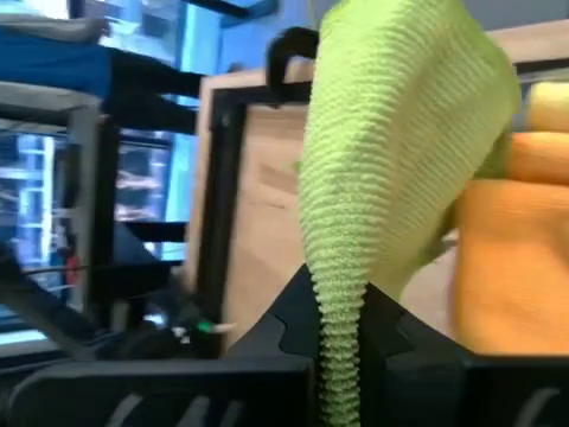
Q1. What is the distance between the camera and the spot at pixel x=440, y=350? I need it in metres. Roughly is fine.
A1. ~0.06 m

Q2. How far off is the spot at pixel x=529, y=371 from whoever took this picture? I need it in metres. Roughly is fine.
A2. ~0.03 m

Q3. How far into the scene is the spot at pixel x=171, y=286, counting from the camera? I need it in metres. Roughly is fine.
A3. ~0.67 m

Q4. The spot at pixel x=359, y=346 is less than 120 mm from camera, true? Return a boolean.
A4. true

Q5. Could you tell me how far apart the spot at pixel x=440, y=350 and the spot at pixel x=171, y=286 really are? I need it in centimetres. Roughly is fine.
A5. ~66 cm

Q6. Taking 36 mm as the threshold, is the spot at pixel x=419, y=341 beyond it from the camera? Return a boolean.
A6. true

